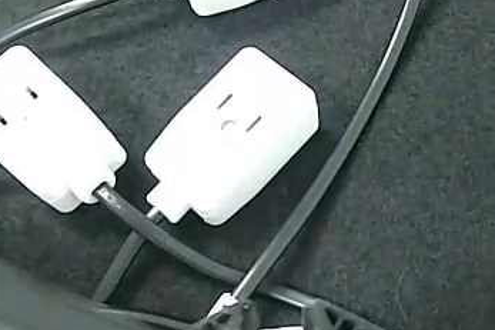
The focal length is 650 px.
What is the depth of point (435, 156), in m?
0.203
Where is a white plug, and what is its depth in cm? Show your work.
Location: (36, 126)
Edge pixels: (7, 170), (79, 97)
Apparent size = sqrt((79 - 7)**2 + (170 - 97)**2) = 103 px
True size ~ 3.1 cm
Depth = focal length * true size / apparent size = 650 * 3.1 / 103 = 19.6 cm
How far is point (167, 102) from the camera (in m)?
0.215
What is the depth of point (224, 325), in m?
0.121
